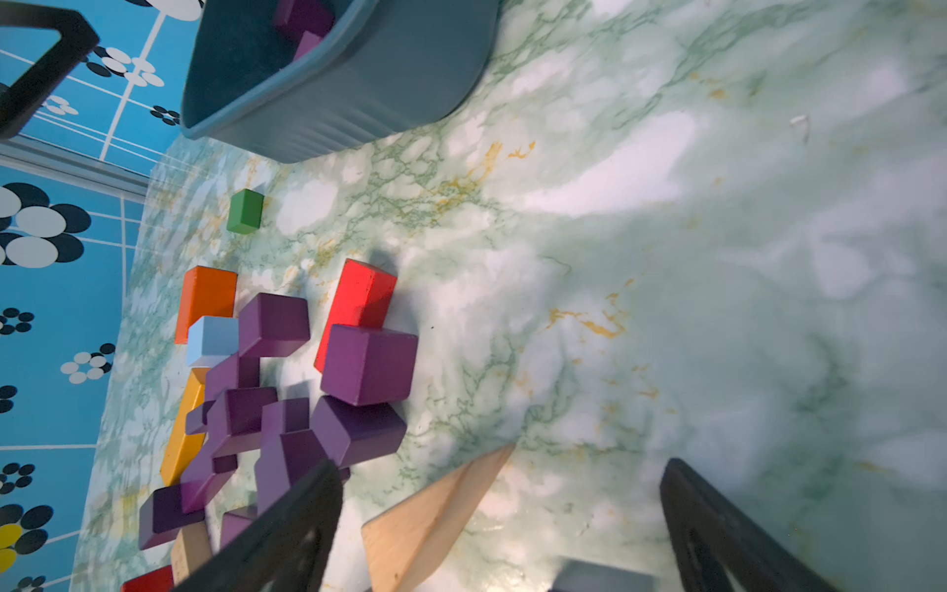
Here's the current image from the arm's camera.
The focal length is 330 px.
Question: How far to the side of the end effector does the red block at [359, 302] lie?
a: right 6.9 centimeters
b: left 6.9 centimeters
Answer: b

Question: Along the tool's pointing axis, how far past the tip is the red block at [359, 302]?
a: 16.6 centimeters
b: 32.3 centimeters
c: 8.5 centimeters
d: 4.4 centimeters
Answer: c

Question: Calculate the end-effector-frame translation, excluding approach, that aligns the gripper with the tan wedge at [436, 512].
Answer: left 1.8 centimeters and down 1.9 centimeters

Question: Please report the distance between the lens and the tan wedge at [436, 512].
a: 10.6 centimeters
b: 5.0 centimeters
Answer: a

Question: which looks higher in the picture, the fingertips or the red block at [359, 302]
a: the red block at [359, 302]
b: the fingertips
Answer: a

